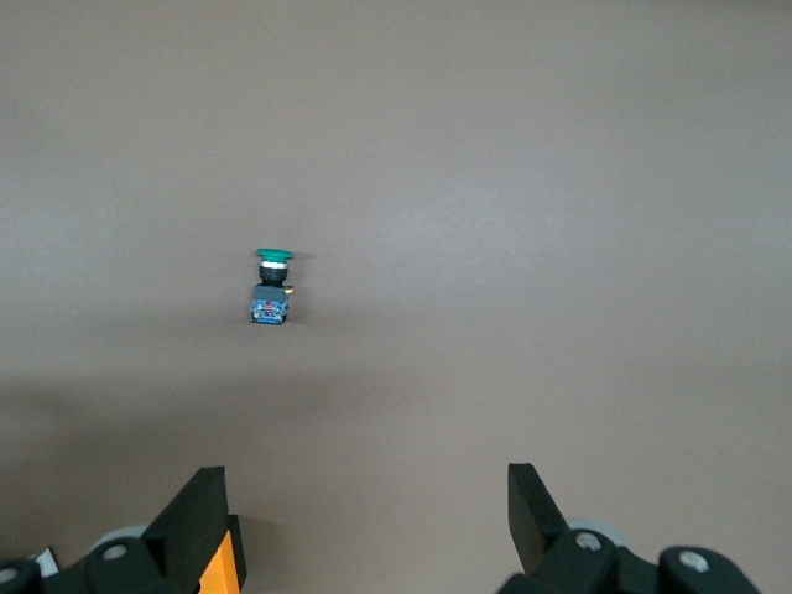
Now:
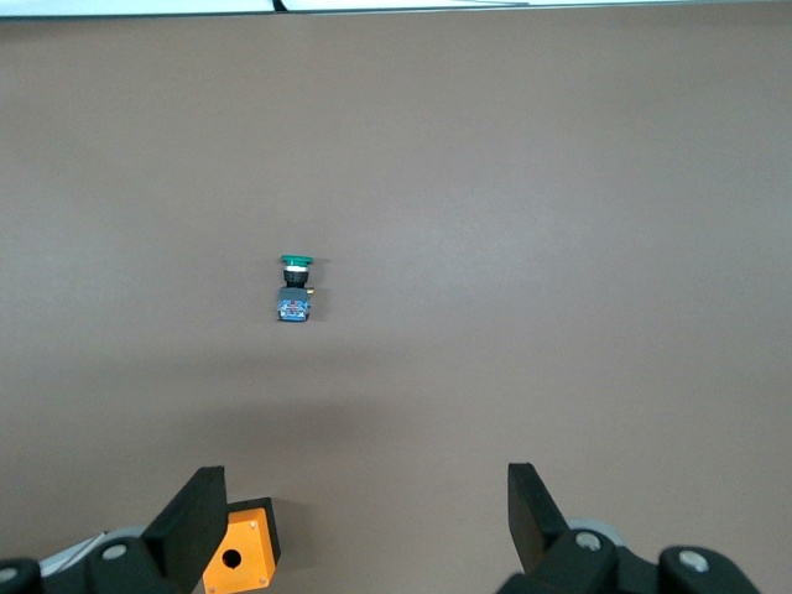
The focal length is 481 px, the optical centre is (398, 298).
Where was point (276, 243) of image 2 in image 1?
[252, 234]
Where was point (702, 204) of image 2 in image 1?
[729, 212]
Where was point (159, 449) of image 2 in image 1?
[114, 458]
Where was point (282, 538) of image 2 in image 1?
[250, 558]
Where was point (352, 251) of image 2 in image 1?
[337, 247]
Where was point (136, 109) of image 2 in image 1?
[93, 69]
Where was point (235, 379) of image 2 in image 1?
[202, 384]
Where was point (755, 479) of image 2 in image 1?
[762, 511]
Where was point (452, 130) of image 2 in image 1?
[457, 114]
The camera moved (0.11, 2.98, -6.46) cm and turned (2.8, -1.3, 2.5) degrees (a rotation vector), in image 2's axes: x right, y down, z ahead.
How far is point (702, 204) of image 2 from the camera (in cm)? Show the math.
Same point in image 1: (729, 212)
Lens distortion: small
With the camera's turn undone = (729, 212) rotated by (-2.8, 1.3, -2.5) degrees = (739, 220)
Shift in x = 739 - 702 = 37 px
Pixels from centre = 739 - 398 = 341 px
Depth = (focal length * move right - pixels from centre * move ahead) / shift = (481 * 0.11 - 341 * (-6.46)) / 37 = (52.91 - (-2202.86)) / 37 = 2255.77 / 37 = 61.0 cm
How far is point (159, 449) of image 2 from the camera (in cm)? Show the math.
Same point in image 1: (114, 458)
Lens distortion: small
With the camera's turn undone = (114, 458) rotated by (-2.8, 1.3, -2.5) degrees = (131, 494)
Shift in y = 494 - 449 = 45 px
Pixels from centre = 494 - 298 = 196 px
Depth = (focal length * move down - pixels from centre * move ahead) / shift = (481 * 2.98 - 196 * (-6.46)) / 45 = (1433.38 - (-1266.16)) / 45 = 2699.54 / 45 = 60.0 cm
